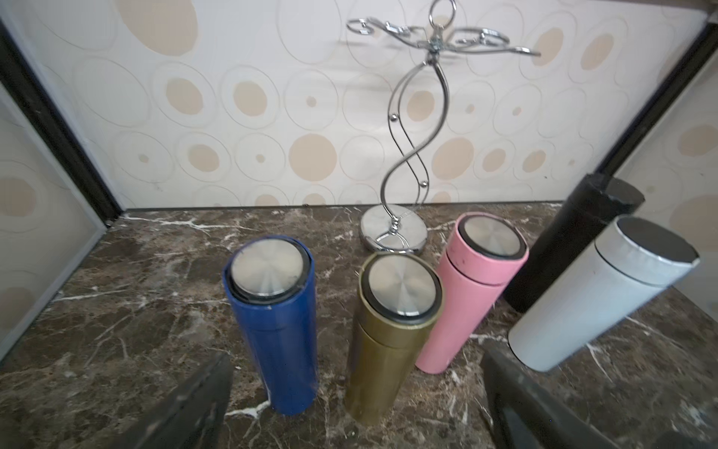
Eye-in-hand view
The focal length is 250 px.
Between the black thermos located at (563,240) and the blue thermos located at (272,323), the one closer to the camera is the blue thermos.
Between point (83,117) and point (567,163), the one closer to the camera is point (83,117).
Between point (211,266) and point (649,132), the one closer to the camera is point (211,266).
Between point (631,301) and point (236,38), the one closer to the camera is point (631,301).
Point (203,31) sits 39.3 centimeters from the camera.
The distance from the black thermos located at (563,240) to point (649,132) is 51.7 centimeters.
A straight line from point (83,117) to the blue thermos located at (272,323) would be 55.4 centimeters long.
